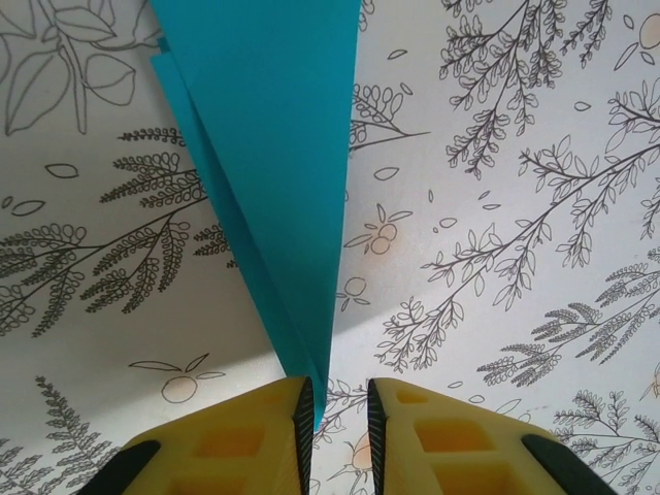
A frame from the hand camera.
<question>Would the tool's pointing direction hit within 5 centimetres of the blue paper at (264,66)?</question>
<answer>nope</answer>
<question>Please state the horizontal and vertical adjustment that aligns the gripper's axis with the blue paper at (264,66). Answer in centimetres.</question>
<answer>1.6 centimetres to the left, 7.0 centimetres up</answer>
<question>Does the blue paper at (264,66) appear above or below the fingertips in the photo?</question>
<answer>above</answer>
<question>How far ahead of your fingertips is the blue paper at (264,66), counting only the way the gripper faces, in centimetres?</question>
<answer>roughly 1.9 centimetres</answer>
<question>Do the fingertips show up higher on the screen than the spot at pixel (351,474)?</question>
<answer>yep</answer>
